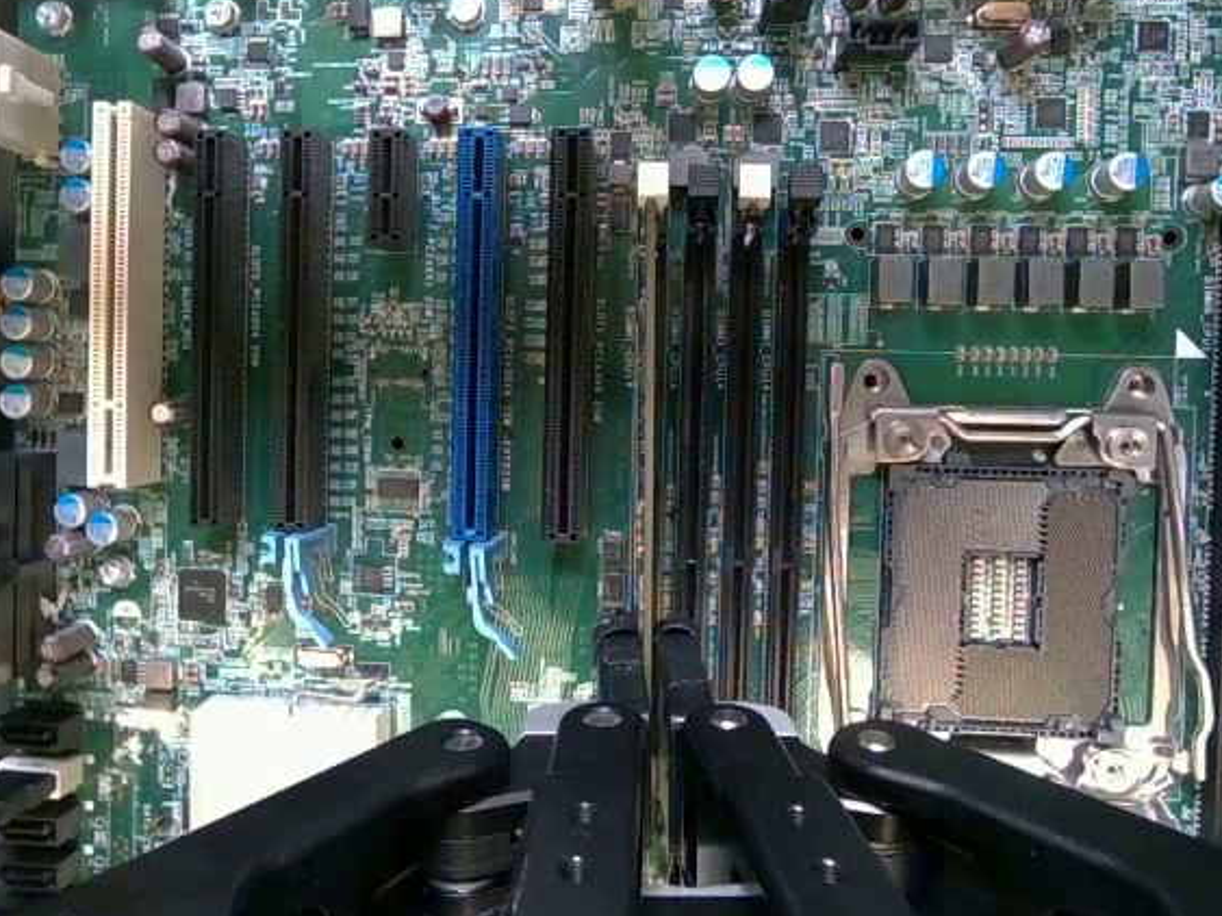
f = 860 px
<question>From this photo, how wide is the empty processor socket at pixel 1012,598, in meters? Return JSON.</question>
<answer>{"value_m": 0.048}</answer>
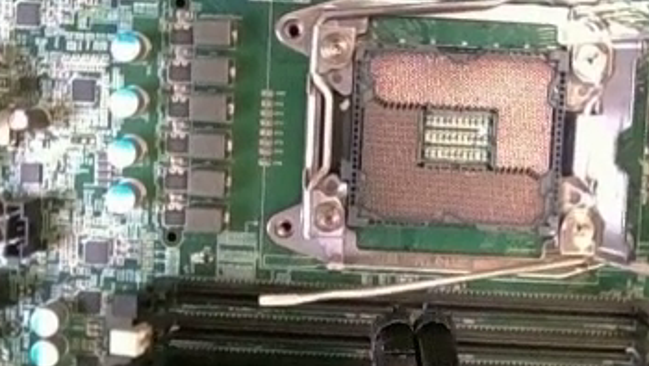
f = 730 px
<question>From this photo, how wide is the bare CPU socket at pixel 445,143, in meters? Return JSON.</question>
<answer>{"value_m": 0.058}</answer>
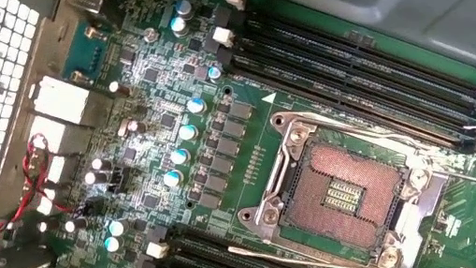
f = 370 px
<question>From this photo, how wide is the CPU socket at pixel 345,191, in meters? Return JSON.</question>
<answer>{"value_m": 0.084}</answer>
